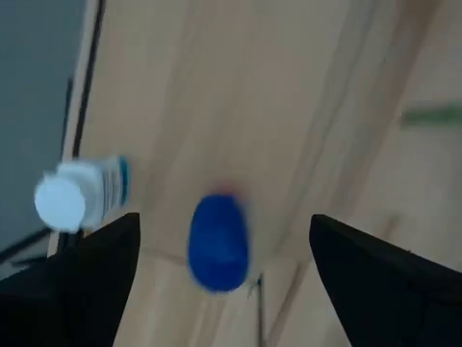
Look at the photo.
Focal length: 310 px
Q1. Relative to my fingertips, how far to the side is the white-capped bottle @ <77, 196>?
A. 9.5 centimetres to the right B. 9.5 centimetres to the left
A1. B

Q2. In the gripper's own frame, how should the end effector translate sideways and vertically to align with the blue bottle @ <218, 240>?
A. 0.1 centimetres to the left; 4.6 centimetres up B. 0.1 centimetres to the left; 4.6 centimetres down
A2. B

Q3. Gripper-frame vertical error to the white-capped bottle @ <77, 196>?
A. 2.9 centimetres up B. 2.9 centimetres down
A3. B

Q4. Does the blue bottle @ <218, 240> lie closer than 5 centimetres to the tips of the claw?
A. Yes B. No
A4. B

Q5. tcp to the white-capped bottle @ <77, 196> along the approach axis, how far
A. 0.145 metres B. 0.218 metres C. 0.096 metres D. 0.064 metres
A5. C

